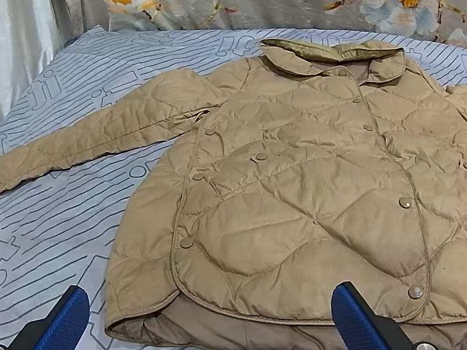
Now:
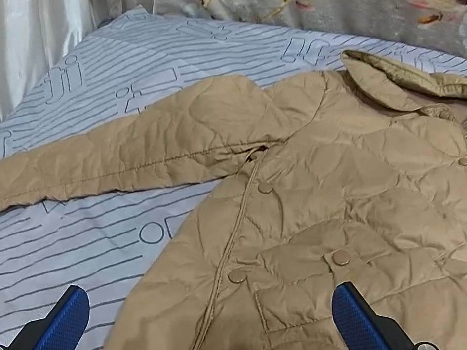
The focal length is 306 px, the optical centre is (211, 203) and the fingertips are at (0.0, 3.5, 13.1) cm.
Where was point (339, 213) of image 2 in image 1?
[259, 136]
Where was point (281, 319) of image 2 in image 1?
[227, 187]
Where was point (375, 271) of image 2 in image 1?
[283, 157]
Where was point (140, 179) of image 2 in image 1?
[123, 144]
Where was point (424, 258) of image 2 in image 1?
[317, 149]
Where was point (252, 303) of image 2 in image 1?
[209, 186]
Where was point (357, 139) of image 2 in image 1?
[272, 98]
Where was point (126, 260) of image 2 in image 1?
[122, 189]
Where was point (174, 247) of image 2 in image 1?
[154, 172]
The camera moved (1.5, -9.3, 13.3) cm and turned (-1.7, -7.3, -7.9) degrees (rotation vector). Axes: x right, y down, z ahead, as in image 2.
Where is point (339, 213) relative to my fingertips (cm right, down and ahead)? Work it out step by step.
Same point in image 1: (259, 136)
Lens distortion: small
Without the rotation = (259, 136) rotated by (1.7, 7.3, 7.9) degrees = (310, 134)
Shift in y = 134 - 213 = -79 px
Pixels from centre = 134 - 203 = -69 px
Depth = (focal length * move down - pixels from centre * move ahead) / shift = (306 * (-9.3) - (-69) * 13.3) / (-79) = (-2845.8 - (-917.7)) / (-79) = -1928.1 / (-79) = 24.4 cm
Right of the camera ~ 10.9 cm
Down from the camera ~ 0.8 cm
Offset = (right, down, depth) - fingertips = (10.9, 0.8, 24.4) - (0.0, 3.5, 13.1) = (10.9, -2.7, 11.3) cm
Between the fingers? no
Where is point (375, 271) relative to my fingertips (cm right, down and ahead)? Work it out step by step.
Same point in image 1: (283, 157)
Lens distortion: too large to triangulate
Depth ~ 18.5 cm
Right of the camera ~ 11.3 cm
Down from the camera ~ 4.6 cm
Offset = (right, down, depth) - fingertips = (11.3, 4.6, 18.5) - (0.0, 3.5, 13.1) = (11.3, 1.1, 5.4) cm
Between the fingers? no
